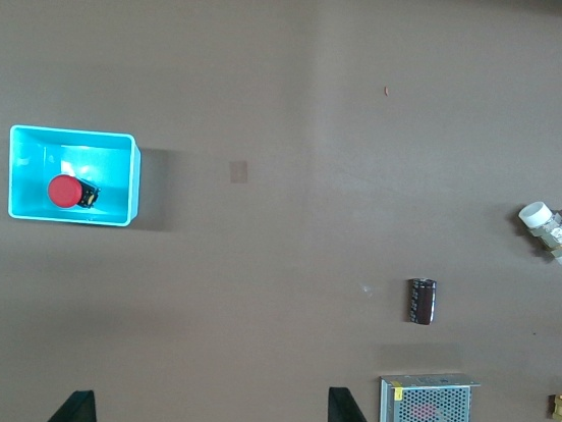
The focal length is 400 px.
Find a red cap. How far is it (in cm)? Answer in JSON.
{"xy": [65, 189], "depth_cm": 45.5}
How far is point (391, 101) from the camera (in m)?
0.54
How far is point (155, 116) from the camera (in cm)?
52.8
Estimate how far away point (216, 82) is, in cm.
52.6
